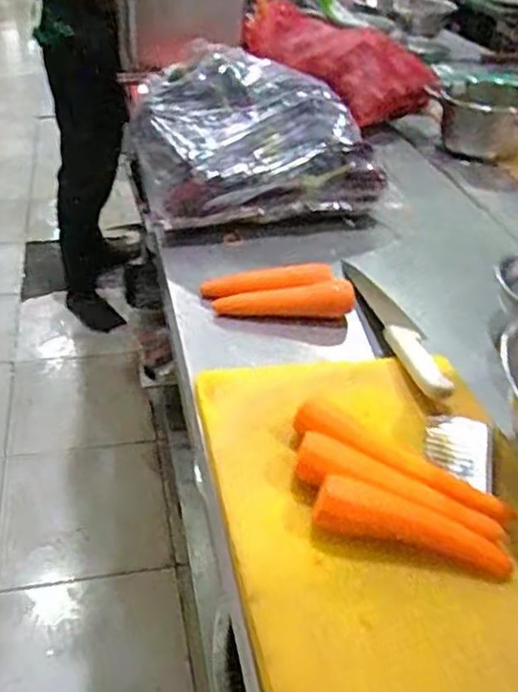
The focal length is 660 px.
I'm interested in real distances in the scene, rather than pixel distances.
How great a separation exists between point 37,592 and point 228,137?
3.574 feet

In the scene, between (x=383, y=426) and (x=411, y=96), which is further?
(x=411, y=96)

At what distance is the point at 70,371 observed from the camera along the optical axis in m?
2.056

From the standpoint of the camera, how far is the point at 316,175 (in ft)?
3.512

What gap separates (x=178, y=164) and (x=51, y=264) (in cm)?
176.3

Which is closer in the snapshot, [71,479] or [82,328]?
[71,479]

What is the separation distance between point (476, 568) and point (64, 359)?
1.749 m

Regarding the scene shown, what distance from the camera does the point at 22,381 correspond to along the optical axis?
2.024 m

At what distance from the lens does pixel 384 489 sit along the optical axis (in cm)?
58.9

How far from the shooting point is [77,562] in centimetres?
159.2

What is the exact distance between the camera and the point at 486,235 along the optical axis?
1.076m

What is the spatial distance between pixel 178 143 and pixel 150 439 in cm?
95.6

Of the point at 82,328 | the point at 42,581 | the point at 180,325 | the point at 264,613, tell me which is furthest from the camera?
the point at 82,328

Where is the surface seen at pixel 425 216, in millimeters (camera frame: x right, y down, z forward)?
(285, -222, 1137)

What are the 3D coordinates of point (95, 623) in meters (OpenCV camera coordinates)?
(-0.361, 0.610, 1.454)

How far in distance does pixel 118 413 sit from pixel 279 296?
113.5 centimetres

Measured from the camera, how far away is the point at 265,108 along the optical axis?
1.137 meters

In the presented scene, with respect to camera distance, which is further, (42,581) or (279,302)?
(42,581)

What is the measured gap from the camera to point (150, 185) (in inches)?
42.13

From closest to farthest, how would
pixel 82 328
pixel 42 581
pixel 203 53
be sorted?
1. pixel 203 53
2. pixel 42 581
3. pixel 82 328

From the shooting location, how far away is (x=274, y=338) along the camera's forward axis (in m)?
0.865

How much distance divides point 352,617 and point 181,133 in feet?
2.750

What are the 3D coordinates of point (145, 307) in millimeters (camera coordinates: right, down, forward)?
(-338, -115, 1949)
